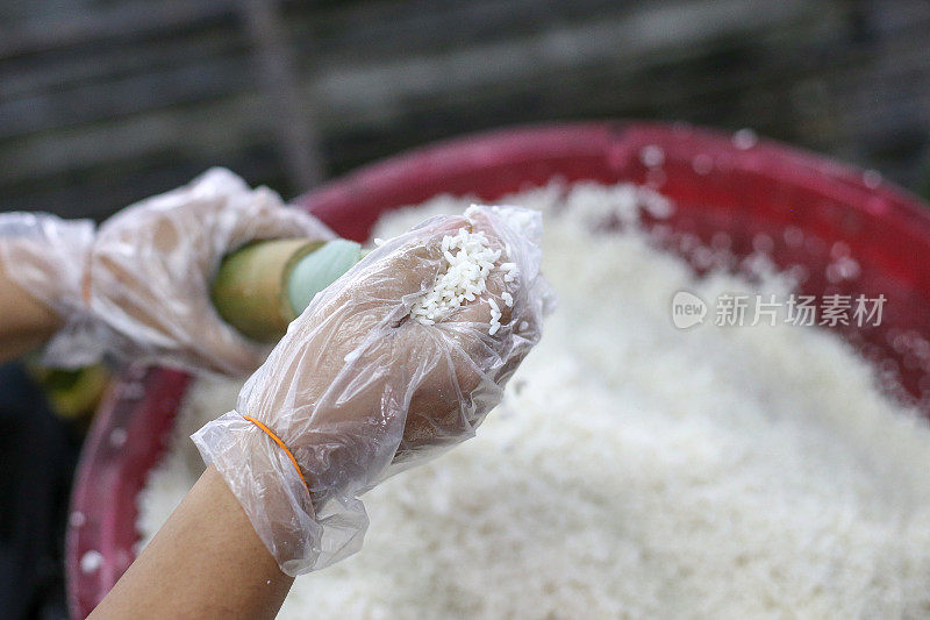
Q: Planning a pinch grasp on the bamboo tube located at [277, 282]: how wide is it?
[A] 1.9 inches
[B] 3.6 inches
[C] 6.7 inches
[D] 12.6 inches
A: [A] 1.9 inches
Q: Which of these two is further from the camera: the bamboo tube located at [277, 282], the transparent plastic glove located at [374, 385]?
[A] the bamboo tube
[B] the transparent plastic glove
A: [A] the bamboo tube
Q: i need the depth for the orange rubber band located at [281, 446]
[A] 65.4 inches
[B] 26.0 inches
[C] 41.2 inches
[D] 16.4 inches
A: [D] 16.4 inches
